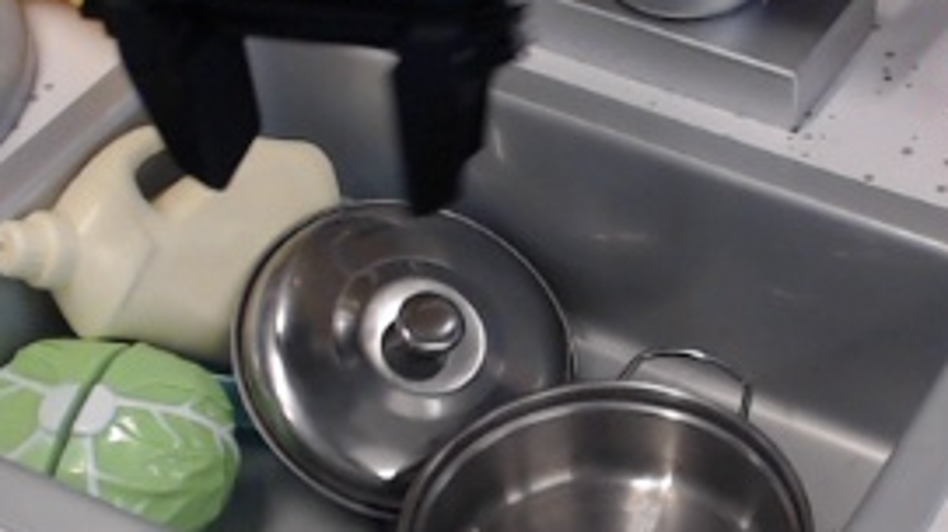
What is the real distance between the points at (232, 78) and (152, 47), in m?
0.03
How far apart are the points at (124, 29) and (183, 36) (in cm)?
1.3
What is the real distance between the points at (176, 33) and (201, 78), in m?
0.02
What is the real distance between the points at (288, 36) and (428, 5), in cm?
3.6
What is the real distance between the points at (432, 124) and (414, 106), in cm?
0.5
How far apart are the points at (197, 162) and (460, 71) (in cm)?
7.3
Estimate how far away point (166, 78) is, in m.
0.46
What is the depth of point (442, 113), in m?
0.45
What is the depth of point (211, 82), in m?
0.48
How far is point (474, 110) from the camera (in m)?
0.48
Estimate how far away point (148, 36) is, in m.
0.45
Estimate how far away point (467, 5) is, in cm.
44.4
